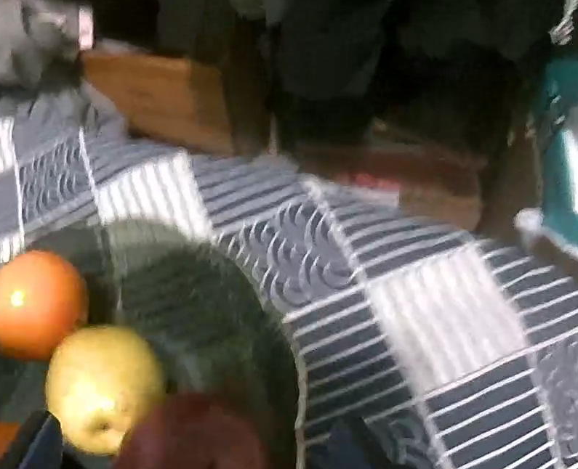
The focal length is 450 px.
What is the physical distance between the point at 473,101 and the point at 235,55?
36.3cm

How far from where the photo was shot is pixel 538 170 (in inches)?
15.71

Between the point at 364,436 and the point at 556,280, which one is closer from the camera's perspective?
the point at 364,436

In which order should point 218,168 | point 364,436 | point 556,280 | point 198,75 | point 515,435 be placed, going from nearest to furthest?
point 364,436
point 515,435
point 556,280
point 218,168
point 198,75

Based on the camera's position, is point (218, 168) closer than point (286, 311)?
No

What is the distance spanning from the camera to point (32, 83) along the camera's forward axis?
648mm

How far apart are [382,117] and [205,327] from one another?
1.915ft

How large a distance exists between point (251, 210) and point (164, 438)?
17.0cm

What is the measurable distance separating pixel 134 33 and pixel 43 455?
0.879 meters

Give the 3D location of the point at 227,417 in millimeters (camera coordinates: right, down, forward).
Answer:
(-23, 73, 167)

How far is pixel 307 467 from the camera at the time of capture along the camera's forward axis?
199mm

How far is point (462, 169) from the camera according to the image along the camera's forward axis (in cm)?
62.8

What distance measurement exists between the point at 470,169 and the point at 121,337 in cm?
56.3

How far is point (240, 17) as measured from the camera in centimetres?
48.0

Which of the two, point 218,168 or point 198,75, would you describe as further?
point 198,75

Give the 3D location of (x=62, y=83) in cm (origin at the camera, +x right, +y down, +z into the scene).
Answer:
(-40.8, -30.4, 74.3)

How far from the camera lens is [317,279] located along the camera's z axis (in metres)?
0.261

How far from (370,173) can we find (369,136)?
0.085 meters

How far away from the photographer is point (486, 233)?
1.780ft

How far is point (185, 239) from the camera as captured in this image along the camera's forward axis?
252 mm

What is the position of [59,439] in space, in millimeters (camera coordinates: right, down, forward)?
(-55, 50, 91)

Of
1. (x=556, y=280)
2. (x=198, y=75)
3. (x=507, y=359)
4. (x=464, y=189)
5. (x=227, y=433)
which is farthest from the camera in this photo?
(x=198, y=75)

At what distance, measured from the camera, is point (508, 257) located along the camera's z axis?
255 mm
